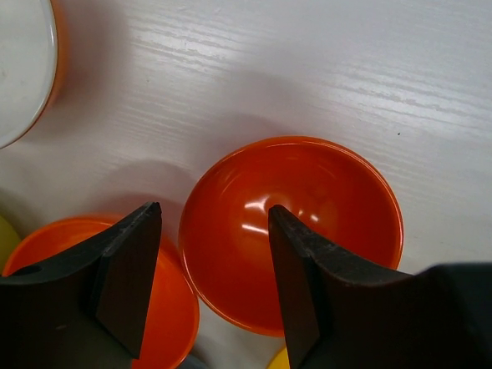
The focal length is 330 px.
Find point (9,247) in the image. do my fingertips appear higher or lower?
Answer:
higher
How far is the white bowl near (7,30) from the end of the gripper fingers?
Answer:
around 0.160 m
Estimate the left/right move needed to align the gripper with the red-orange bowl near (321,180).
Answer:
0.057 m right
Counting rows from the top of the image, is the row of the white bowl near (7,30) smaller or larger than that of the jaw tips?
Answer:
smaller
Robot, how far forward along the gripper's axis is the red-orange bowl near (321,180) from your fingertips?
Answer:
around 0.028 m
